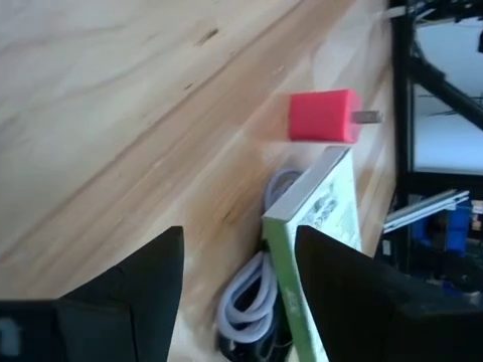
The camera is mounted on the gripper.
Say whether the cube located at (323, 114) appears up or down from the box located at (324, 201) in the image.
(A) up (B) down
A
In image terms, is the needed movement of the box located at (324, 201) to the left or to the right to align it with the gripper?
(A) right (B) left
B
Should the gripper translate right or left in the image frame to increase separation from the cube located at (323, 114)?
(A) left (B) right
A
